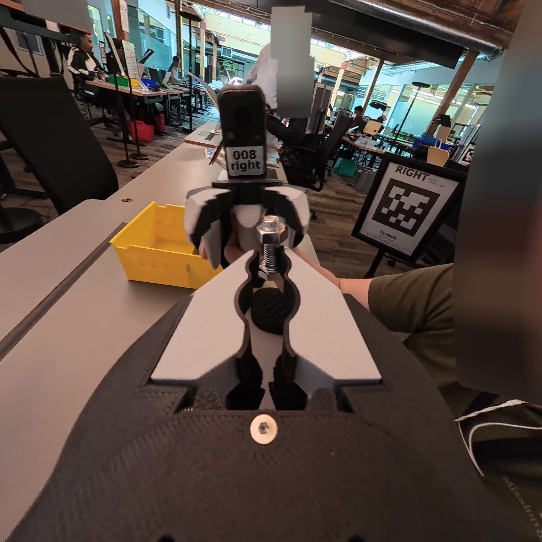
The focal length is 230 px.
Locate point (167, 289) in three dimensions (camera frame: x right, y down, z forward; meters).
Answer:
(-0.230, 0.040, 0.505)

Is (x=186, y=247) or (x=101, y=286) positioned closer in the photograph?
(x=101, y=286)

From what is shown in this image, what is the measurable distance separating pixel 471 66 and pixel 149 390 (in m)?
8.008

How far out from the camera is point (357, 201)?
3.694 metres

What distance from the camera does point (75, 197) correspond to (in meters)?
0.835

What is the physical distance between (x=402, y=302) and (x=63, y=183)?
1090mm

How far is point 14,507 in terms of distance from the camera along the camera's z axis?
0.230 m

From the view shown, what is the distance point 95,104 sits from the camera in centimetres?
353.3

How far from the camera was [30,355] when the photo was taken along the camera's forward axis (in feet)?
1.124

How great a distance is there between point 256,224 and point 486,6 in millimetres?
7300

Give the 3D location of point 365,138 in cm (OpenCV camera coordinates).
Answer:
(176.2, -247.3, 424.3)

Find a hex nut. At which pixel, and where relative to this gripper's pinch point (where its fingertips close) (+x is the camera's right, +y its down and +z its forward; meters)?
(271,234), offset (0.001, -0.005, -0.029)

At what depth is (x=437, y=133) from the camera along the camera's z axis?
4.227 m

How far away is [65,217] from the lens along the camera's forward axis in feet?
2.086

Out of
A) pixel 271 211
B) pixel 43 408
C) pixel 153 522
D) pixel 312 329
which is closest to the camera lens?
pixel 153 522

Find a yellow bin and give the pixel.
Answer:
(158, 249)

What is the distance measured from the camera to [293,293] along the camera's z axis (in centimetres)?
9.8

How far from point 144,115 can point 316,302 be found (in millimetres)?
5262

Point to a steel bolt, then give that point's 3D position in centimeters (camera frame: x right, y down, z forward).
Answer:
(270,253), at (0.0, -1.0, 13.1)

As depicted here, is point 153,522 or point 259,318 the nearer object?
point 153,522

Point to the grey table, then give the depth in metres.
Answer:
(58, 308), 0.413 metres
